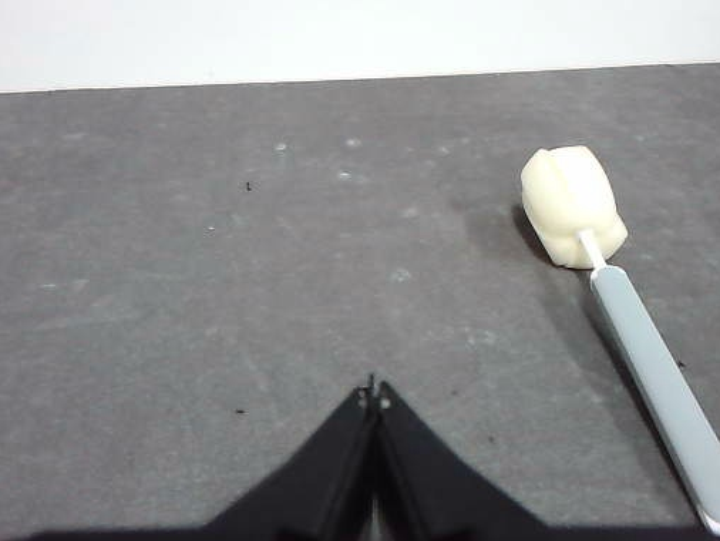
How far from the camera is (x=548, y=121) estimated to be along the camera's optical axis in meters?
0.624

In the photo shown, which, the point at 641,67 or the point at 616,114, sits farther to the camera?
the point at 641,67

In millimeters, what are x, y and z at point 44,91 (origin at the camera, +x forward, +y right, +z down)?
(707, -338, -192)

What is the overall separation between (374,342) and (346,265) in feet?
0.261

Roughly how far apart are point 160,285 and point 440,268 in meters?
0.170

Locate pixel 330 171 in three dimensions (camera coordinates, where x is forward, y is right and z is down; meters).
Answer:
(0.529, -0.024, -0.081)

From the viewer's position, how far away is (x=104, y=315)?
0.362 meters

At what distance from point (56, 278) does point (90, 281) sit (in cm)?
2.1

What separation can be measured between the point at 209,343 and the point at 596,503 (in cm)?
19.9

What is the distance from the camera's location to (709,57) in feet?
2.558

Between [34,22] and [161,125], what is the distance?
18.9cm

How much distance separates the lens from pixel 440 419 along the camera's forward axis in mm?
291

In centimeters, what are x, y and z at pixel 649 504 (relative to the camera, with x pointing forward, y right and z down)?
(25.2, 11.4, 9.2)

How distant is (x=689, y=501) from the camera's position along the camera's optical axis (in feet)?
0.832

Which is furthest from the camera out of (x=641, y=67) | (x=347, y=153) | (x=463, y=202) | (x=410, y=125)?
(x=641, y=67)

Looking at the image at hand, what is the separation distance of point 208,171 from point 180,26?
0.800 feet

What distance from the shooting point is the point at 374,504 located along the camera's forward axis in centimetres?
12.1

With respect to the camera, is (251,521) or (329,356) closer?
(251,521)

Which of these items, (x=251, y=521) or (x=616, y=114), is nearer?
(x=251, y=521)

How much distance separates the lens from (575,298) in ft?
1.223

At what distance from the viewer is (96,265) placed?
0.406 metres

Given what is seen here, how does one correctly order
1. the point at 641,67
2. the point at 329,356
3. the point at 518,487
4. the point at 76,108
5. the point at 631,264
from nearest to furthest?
the point at 518,487 → the point at 329,356 → the point at 631,264 → the point at 76,108 → the point at 641,67

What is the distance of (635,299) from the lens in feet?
1.077
